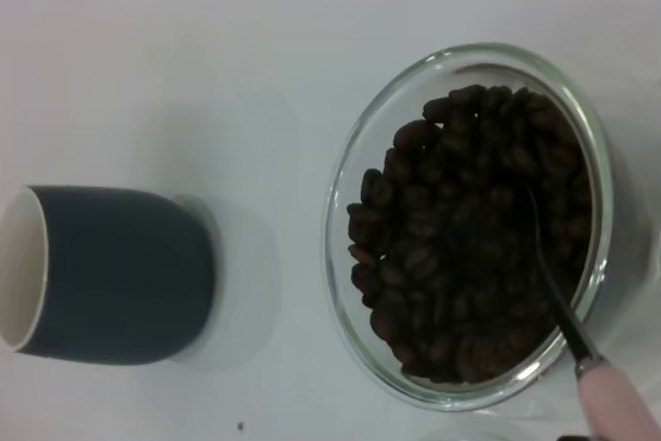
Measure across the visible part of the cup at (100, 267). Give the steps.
Physical size ≈ 9.0 cm
Edge pixels: (95, 363), (106, 188)
Size in pixels = sqrt((106 - 95)^2 + (363 - 188)^2) = 175 px
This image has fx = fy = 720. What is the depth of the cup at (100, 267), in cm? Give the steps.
Distance = focal length * physical size / size in pixels = 720 * 9.0 / 175 = 37.0 cm
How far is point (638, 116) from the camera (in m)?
0.23
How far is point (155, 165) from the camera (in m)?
0.45
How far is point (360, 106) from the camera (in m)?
0.32
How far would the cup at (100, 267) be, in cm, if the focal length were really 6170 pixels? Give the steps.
Distance = focal length * physical size / size in pixels = 6170 * 9.0 / 175 = 317.3 cm
